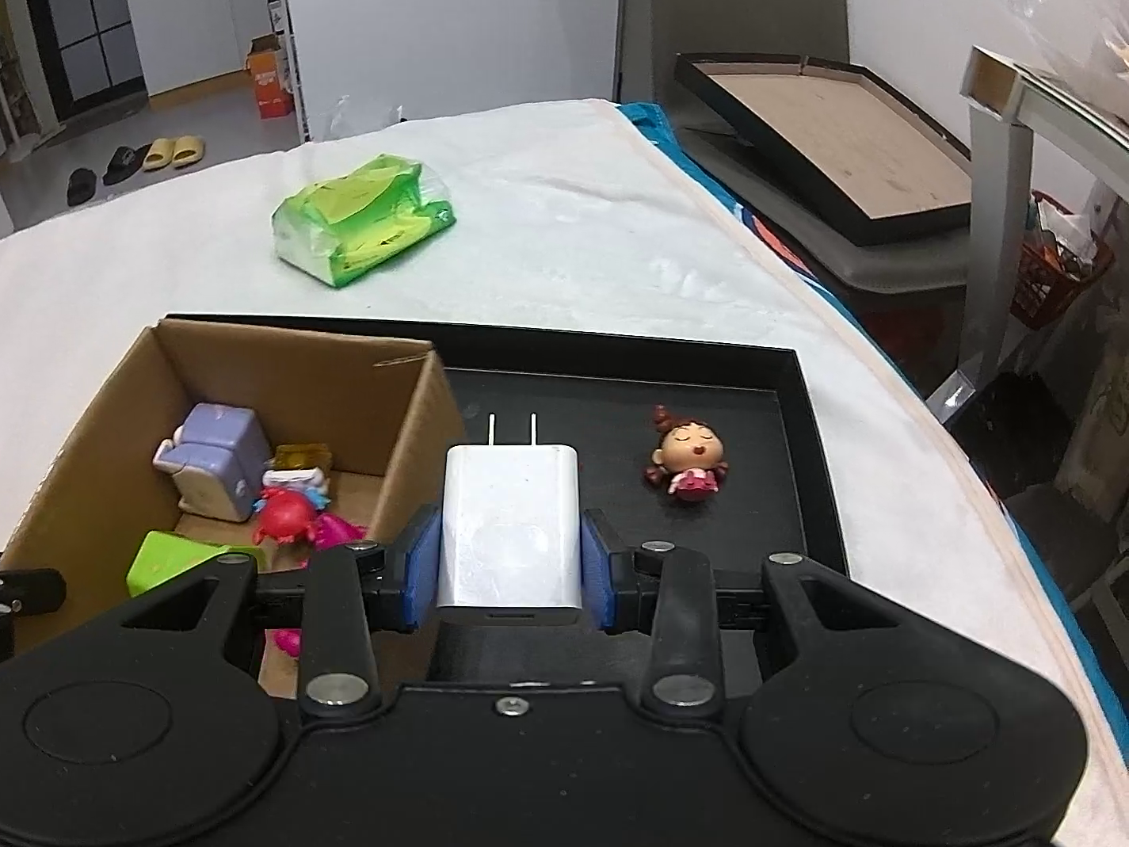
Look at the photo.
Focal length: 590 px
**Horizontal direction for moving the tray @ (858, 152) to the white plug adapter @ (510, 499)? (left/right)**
left

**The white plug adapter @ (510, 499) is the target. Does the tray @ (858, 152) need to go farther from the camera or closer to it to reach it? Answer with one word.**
closer

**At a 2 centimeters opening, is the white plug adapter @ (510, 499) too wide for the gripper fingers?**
Yes.

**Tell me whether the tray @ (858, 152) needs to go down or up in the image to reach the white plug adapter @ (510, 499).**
down

